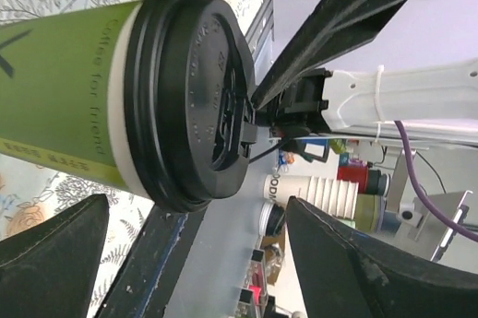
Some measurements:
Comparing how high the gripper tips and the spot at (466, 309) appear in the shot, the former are higher.
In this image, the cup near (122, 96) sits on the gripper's left.
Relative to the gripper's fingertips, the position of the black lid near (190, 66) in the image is higher.
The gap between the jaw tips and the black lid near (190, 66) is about 60 millimeters.
